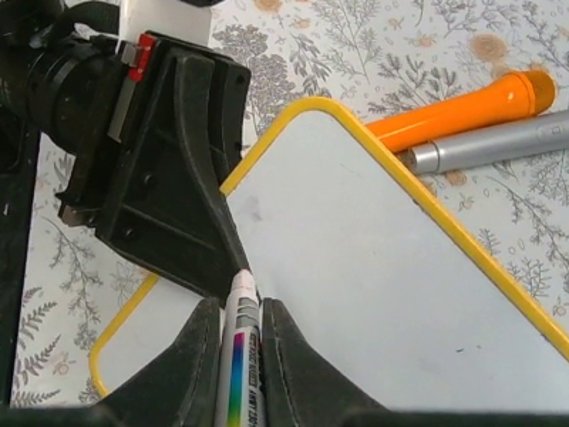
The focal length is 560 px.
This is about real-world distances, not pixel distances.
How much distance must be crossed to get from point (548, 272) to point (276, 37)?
1.154 feet

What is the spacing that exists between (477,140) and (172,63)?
1.150 ft

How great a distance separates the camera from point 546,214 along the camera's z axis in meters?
0.513

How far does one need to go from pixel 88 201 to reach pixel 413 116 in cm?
34.3

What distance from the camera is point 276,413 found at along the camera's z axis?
7.8 centimetres

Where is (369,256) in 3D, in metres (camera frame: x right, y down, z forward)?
(0.034, 0.018, 0.231)

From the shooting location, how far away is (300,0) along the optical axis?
633mm

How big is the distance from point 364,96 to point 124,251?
1.209ft

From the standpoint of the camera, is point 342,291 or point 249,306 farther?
point 342,291

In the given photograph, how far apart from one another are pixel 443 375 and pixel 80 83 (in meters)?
0.211

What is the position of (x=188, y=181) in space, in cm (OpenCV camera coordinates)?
(-4.4, -1.5, 25.6)

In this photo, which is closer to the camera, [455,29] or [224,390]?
[224,390]

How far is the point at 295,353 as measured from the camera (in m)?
0.103

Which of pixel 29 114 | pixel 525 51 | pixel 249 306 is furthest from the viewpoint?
pixel 525 51

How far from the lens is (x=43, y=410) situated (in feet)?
0.110

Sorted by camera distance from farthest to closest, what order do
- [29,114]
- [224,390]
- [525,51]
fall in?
[525,51] → [29,114] → [224,390]

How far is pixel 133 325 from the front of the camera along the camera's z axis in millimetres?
292

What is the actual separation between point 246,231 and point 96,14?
0.141 meters

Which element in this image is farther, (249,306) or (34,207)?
(34,207)

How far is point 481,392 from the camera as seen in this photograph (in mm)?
214

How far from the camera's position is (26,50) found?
0.281m

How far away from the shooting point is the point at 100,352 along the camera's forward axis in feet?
1.001

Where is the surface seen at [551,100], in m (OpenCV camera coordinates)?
(0.247, -0.104, 0.537)
